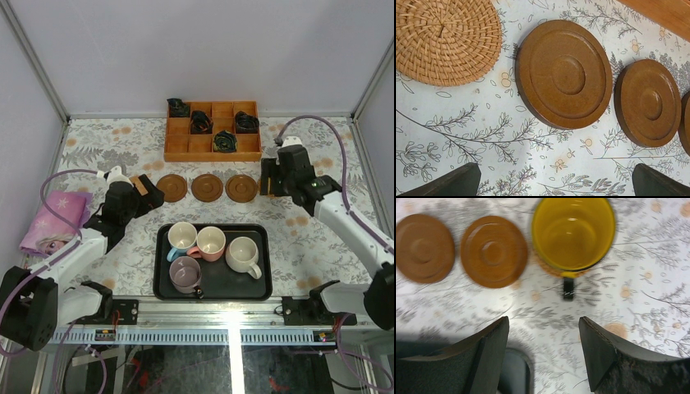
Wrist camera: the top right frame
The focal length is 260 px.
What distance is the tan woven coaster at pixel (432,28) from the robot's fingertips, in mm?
150 millimeters

